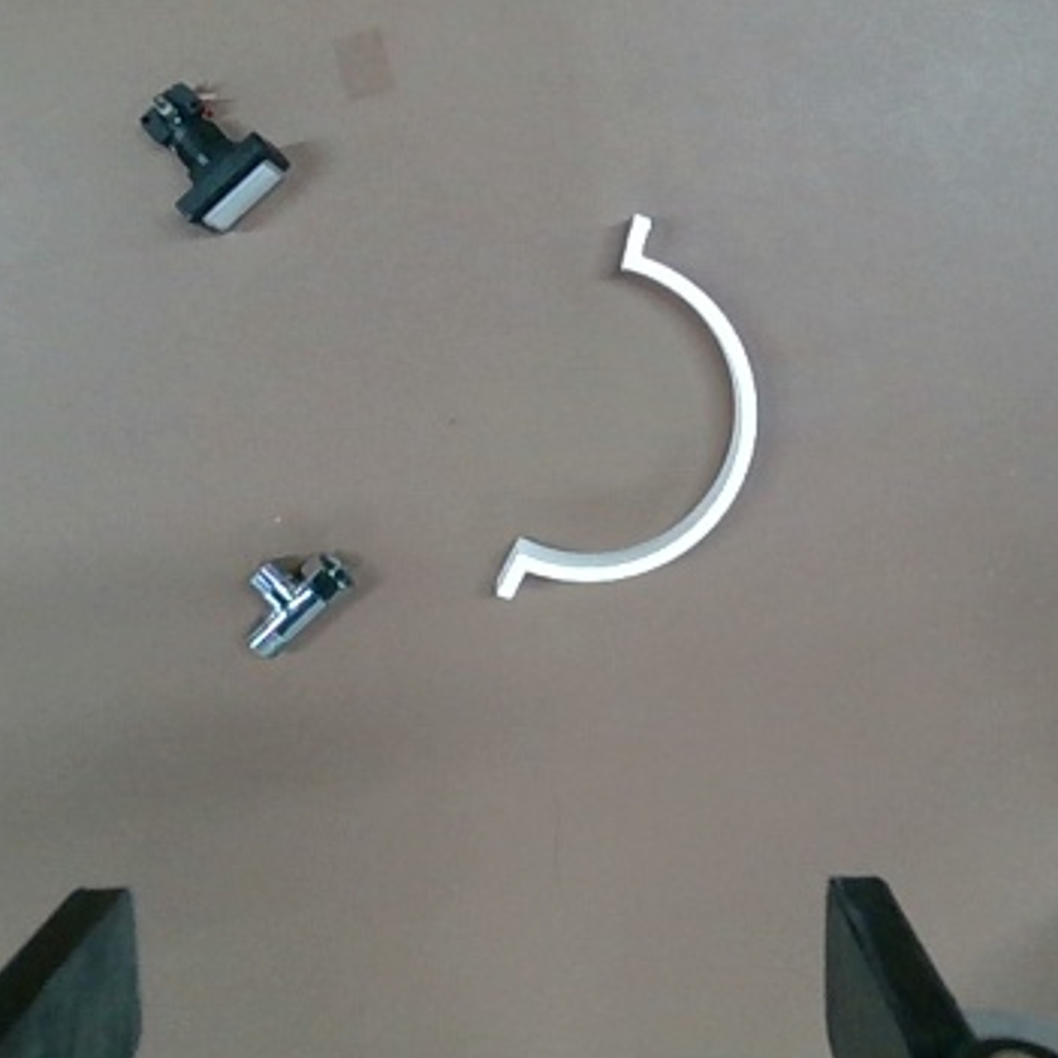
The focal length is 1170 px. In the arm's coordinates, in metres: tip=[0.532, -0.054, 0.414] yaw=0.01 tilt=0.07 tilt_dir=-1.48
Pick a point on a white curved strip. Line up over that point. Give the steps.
White curved strip: at (746, 423)
Going straight down, the gripper lands at: (535, 458)
Offset right in the picture ~ 0.102 m
Offset up in the picture ~ 0.017 m
Picture right, in the arm's axes = (cos(yaw), sin(yaw)) = (cos(0.01), sin(0.01)) = (1.000, 0.010)
Picture up, in the arm's axes = (-sin(yaw), cos(yaw)) = (-0.010, 1.000)
Move = offset right * picture right + offset up * picture up = 0.102 * (1.000, 0.010) + 0.017 * (-0.010, 1.000) = (0.102, 0.018) m
New position = tip + move = (0.532, -0.054) + (0.102, 0.018) = (0.634, -0.036) m
Distance to move = sqrt(0.102**2 + 0.018**2) = 0.104 m
Lined up to begin with (within 0.02 m)? 0.104 >= 0.02, so no
